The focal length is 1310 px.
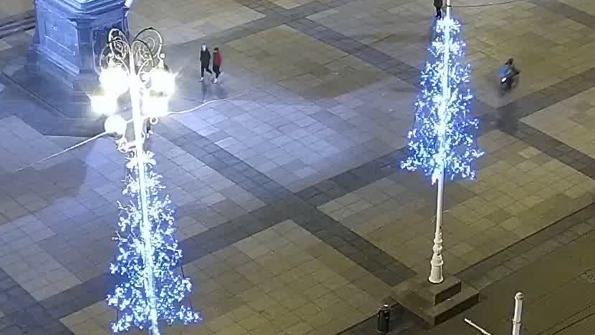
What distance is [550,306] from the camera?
34.6 meters

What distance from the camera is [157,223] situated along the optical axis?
124 feet

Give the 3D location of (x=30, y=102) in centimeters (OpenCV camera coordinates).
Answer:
(-896, -220, 4450)

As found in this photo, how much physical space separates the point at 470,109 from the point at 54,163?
45.2ft

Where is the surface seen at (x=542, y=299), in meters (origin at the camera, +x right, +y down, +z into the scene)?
(6.54, 3.53, 34.85)

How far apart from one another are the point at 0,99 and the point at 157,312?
15704 millimetres

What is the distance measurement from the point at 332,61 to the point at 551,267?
14209 millimetres

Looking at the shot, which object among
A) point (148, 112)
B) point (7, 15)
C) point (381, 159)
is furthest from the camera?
point (7, 15)

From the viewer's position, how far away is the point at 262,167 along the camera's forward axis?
4081 centimetres

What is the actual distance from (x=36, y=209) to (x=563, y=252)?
1529 centimetres

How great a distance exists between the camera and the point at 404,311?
34372mm

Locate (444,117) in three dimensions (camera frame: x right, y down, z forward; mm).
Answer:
(3774, -1278, 33705)

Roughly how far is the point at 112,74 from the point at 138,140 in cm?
141

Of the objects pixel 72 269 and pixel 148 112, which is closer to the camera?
pixel 148 112

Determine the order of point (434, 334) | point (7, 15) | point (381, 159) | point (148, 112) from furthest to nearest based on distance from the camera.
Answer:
1. point (7, 15)
2. point (381, 159)
3. point (434, 334)
4. point (148, 112)

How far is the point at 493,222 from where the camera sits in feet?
125

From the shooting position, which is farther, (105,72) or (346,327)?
(346,327)

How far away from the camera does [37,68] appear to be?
149 feet

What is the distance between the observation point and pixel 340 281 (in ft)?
117

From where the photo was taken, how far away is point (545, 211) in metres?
38.6

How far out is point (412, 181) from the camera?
40.0 m

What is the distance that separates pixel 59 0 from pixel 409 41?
43.0ft

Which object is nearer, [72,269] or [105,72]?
[105,72]
